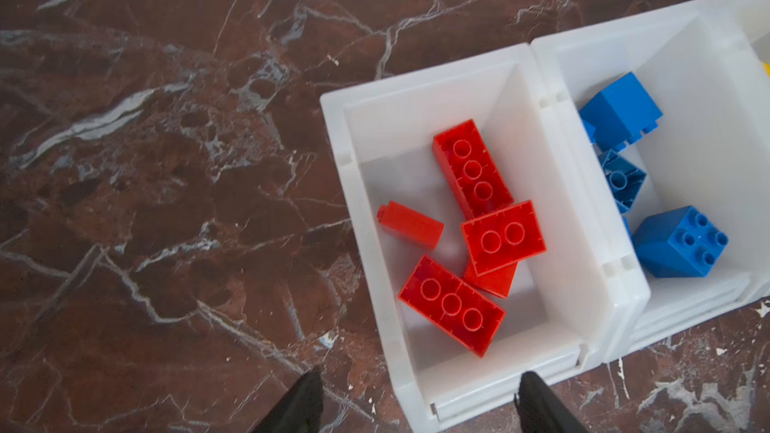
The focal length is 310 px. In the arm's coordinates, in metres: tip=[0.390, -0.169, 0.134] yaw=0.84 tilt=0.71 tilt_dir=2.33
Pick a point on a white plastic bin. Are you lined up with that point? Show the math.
White plastic bin: at (581, 291)
Going straight down, the gripper lands at: (410, 360)
Offset right in the picture ≈ 0.096 m
Offset up in the picture ≈ 0.028 m
Picture right, in the arm's axes = (cos(yaw), sin(yaw)) = (cos(0.84), sin(0.84)) = (0.667, 0.745)
Picture up, in the arm's axes = (-sin(yaw), cos(yaw)) = (-0.745, 0.667)
Move = offset right × picture right + offset up × picture up = 0.096 × (0.667, 0.745) + 0.028 × (-0.745, 0.667) = (0.043, 0.090) m
Target = tip + move = (0.390, -0.169) + (0.043, 0.090) = (0.433, -0.079) m
Length of the move = √(0.043² + 0.090²) = 0.100 m
Lined up (within 0.02 m)? 0.100 ≥ 0.02, so no
